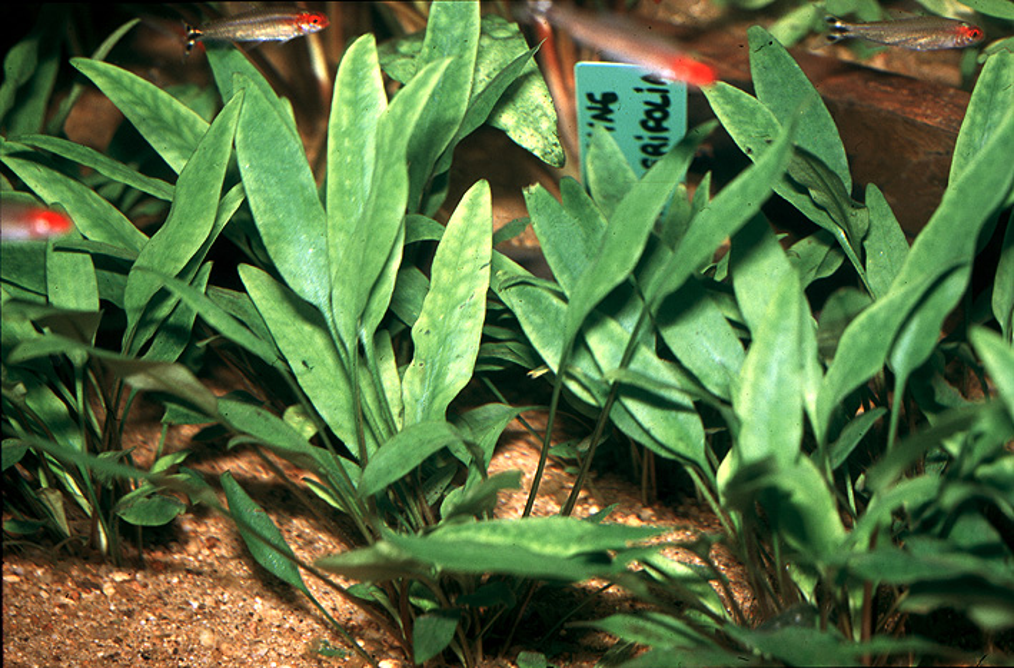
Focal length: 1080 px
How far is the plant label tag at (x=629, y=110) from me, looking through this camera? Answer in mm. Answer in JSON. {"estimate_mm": 334}
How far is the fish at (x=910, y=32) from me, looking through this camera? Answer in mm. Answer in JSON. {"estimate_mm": 330}
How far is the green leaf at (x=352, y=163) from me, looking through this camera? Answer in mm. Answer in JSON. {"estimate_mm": 268}
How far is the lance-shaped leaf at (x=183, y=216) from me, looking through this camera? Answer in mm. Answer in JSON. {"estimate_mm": 276}
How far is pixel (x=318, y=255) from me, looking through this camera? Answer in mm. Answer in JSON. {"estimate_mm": 273}
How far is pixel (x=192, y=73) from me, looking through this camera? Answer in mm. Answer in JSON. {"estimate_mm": 427}
